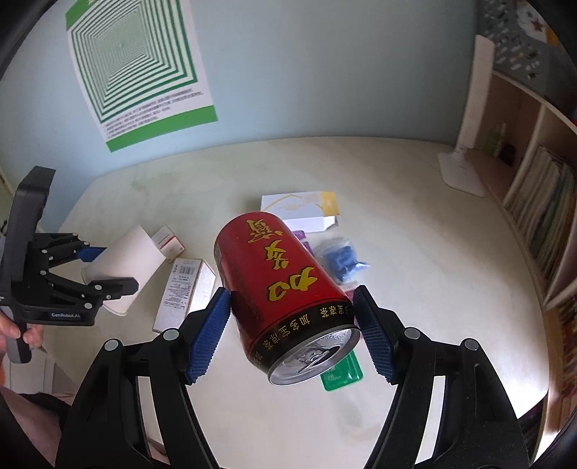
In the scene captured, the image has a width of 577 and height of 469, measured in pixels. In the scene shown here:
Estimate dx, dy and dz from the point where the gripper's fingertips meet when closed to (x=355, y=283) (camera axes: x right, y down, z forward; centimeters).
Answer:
(8.4, 2.8, 15.3)

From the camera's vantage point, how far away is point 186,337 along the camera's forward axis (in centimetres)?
7.0

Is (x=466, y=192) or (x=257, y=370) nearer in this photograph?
(x=257, y=370)

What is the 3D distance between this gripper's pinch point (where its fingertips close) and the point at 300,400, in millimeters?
164

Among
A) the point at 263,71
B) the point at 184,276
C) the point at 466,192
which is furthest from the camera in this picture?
the point at 263,71

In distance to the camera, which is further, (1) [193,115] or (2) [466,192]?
(1) [193,115]

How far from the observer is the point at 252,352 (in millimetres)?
85

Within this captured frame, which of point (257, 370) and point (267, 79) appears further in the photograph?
point (267, 79)

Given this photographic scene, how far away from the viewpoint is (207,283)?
28.1cm

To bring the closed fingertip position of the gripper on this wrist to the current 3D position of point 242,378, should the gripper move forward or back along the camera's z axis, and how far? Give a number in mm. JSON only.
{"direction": "forward", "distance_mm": 88}

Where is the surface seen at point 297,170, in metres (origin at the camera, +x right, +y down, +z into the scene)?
(0.012, -0.134, 0.449)

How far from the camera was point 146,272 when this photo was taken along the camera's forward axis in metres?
0.183

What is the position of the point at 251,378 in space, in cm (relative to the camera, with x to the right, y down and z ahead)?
(-4.8, 16.9, 21.7)

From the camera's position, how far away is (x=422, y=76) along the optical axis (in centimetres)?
37.0

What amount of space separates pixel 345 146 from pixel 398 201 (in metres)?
0.211

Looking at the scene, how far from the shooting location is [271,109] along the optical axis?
0.495 m

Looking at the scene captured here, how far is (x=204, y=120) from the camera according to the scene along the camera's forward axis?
517mm

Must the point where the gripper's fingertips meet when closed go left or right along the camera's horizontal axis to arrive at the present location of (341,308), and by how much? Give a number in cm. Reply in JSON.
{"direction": "right", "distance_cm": 2.0}

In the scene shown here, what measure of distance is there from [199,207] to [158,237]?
0.118 metres

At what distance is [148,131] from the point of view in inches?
20.74

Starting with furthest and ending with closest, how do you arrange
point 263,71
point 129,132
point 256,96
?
1. point 129,132
2. point 256,96
3. point 263,71

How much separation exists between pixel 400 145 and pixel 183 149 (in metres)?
0.628

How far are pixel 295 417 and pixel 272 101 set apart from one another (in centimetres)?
61.3

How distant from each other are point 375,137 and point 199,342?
59.6 centimetres

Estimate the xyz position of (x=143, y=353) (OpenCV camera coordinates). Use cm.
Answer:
(-5.6, 4.5, 6.1)

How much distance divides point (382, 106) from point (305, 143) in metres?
0.226

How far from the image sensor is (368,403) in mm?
183
